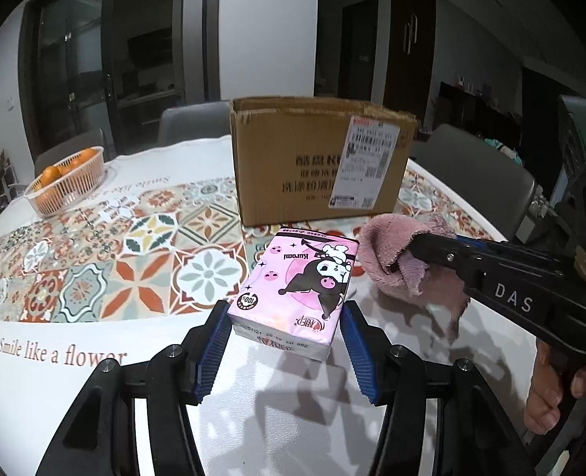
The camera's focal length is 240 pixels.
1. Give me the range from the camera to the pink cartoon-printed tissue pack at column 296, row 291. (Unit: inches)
4.7
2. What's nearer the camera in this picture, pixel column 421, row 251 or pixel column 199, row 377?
pixel column 199, row 377
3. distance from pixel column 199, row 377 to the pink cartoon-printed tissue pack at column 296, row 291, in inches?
2.6
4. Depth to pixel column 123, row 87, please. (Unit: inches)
93.1
